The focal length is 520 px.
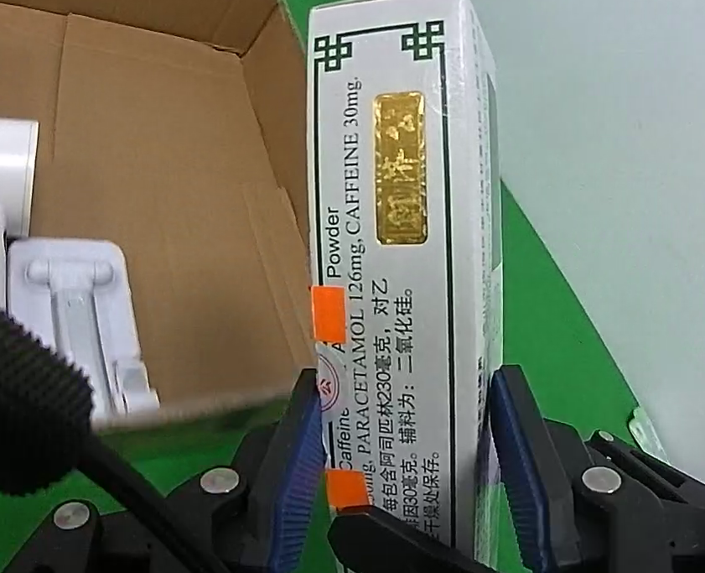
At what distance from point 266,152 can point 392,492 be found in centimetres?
34.4

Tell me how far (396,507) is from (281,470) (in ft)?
0.135

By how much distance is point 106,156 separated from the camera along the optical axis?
1.011ft

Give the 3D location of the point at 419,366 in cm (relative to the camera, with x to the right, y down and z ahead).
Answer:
(1.4, 1.7, 11.0)

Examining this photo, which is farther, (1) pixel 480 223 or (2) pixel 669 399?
(2) pixel 669 399

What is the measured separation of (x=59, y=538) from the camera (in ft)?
0.214

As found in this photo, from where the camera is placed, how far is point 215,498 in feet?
0.255

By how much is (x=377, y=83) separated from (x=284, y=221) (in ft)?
0.913

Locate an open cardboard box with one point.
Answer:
(177,137)

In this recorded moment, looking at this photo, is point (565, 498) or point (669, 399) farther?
point (669, 399)

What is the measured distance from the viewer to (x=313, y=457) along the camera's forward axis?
0.349 feet

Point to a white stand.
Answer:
(76, 304)

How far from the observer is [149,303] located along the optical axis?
0.902 feet

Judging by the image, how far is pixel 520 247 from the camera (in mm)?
610

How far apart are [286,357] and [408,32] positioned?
238 mm

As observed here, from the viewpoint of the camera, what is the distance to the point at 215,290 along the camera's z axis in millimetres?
306

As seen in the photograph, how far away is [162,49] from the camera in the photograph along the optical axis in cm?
39.7

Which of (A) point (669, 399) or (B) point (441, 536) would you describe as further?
(A) point (669, 399)

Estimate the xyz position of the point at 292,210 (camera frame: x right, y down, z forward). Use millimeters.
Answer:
(-46, -57, 389)
